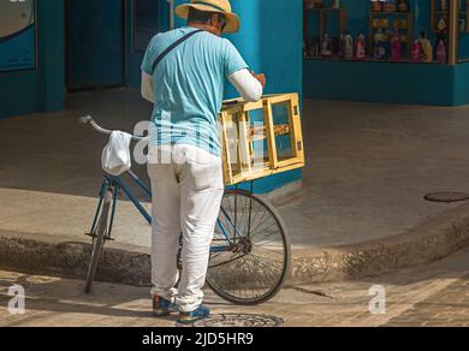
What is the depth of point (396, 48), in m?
16.766
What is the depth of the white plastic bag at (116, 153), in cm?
758.2
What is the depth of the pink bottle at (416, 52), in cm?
1657.8
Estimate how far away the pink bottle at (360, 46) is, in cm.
1703.1
